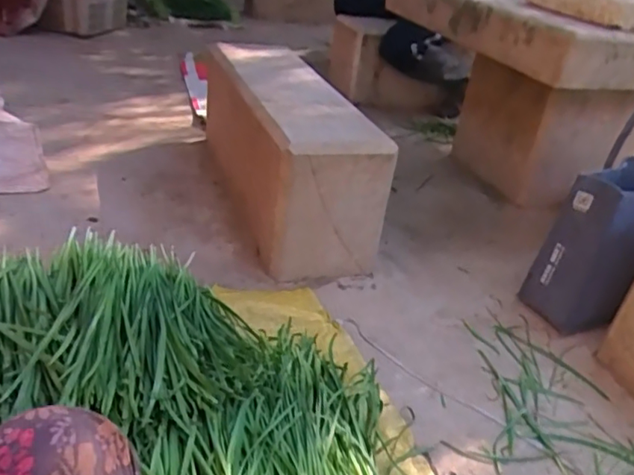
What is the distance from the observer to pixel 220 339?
849 mm

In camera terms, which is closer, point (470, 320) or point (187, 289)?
point (187, 289)

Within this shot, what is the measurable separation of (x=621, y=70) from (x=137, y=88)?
1.49 m

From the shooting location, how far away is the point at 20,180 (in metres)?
1.23

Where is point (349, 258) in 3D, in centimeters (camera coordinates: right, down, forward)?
(7.0, 4.5, 118.8)

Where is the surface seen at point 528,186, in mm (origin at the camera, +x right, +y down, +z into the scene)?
(550, -134, 1459)

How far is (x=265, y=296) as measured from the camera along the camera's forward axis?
1.12 m

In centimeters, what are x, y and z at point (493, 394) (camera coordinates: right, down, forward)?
(31.2, 27.8, 99.0)

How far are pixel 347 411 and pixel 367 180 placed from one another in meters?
0.44

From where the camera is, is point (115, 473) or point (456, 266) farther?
point (456, 266)

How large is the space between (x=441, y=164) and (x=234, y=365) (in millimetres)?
1060

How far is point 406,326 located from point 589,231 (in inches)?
15.58

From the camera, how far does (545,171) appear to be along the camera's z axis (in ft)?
4.72

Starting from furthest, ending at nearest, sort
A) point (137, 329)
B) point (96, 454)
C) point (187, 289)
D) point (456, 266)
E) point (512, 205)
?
point (512, 205), point (456, 266), point (187, 289), point (137, 329), point (96, 454)

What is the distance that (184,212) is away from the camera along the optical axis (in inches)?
50.67

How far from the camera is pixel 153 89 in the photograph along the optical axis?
1930 mm

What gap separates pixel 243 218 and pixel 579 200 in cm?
68.3

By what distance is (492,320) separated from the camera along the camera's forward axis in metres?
1.15

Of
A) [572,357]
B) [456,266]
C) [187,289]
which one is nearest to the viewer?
[187,289]

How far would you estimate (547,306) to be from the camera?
45.86 inches

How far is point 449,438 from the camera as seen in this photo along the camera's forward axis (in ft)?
2.95

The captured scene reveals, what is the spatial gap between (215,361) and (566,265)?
0.74 meters
